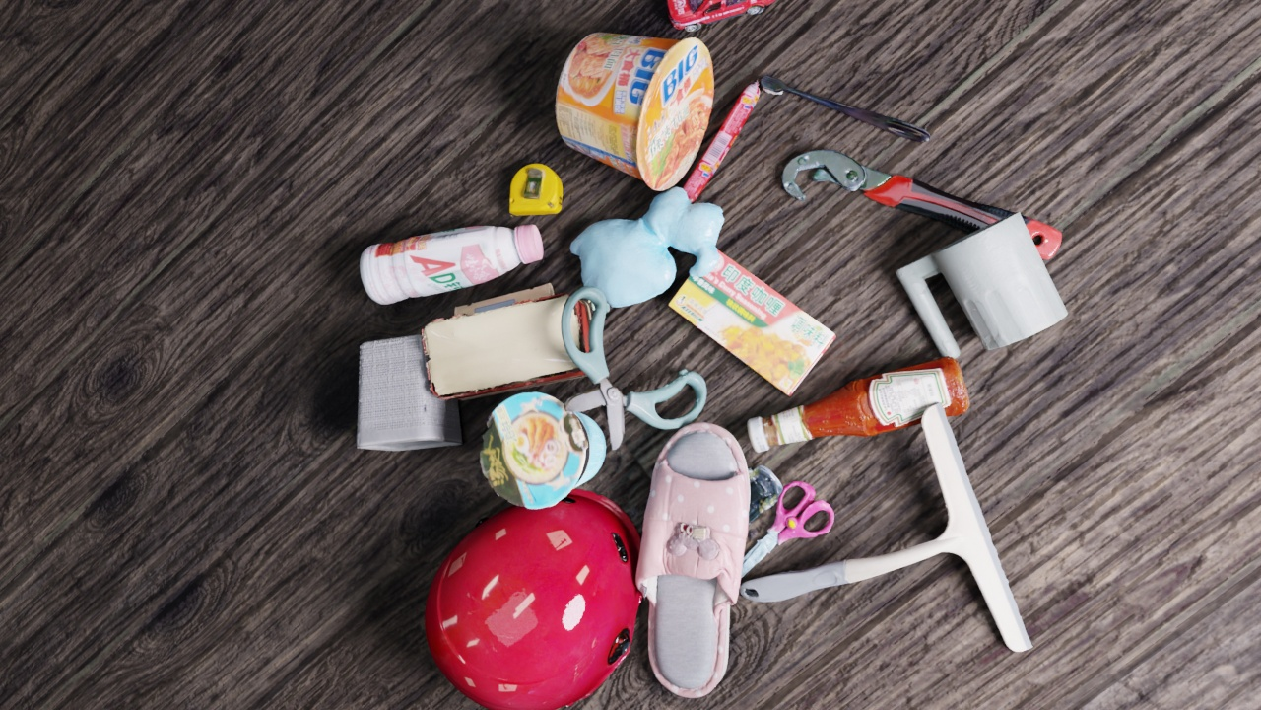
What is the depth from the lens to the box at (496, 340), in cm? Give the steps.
Edges: (425, 363), (588, 333)
Physical size across the line of sight ≈ 17.2 cm
Size in the image = √((588 - 425)² + (363 - 333)²) = 166 px
Focal length ≈ 900 px
Distance = focal length · physical size / size in the image = 900 · 17.2 / 166 = 93.3 cm
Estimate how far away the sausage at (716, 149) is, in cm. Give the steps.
Edges: (758, 84), (687, 197)
Physical size across the line of sight ≈ 14.0 cm
Size in the image = √((758 - 687)² + (197 - 84)²) = 133 px
Distance = focal length · physical size / size in the image = 900 · 14.0 / 133 = 94.7 cm
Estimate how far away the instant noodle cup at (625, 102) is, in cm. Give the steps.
Edges: (555, 111), (712, 111)
Physical size across the line of sight ≈ 15.9 cm
Size in the image = 712 - 555 = 157 px
Distance = focal length · physical size / size in the image = 900 · 15.9 / 157 = 91.1 cm
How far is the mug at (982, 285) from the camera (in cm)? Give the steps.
Edges: (922, 322), (1045, 262)
Physical size across the line of sight ≈ 12.7 cm
Size in the image = √((1045 - 922)² + (322 - 262)²) = 137 px
Distance = focal length · physical size / size in the image = 900 · 12.7 / 137 = 83.4 cm
